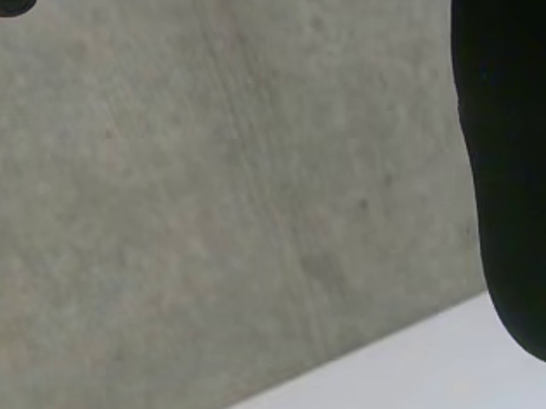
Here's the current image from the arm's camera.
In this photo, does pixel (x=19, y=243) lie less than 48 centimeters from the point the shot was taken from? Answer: No.
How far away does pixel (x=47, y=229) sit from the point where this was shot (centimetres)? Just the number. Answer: 65.8
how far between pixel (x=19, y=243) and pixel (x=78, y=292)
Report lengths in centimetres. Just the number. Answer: 7.6
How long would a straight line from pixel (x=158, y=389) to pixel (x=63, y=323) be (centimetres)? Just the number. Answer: 12.4
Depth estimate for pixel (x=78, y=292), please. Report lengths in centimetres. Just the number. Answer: 67.3
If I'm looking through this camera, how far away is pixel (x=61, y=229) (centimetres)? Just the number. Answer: 66.2
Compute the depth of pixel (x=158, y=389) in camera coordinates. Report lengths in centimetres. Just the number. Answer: 70.7
